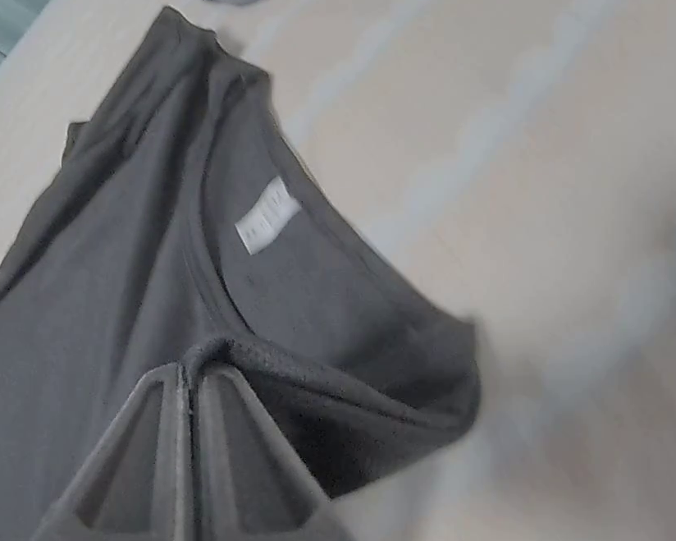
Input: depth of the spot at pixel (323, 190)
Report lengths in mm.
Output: Its depth is about 183mm.
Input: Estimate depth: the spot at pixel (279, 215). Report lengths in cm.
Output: Its depth is about 18.7cm.
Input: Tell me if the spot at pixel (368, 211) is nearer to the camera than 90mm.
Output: No.
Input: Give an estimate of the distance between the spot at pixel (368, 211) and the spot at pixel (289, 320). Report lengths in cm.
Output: My estimate is 5.2cm.
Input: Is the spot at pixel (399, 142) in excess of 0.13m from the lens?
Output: Yes.
